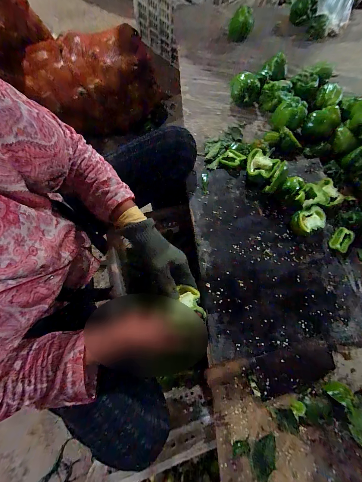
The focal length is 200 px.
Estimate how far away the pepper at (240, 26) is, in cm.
68.0
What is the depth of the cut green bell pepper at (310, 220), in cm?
47.6
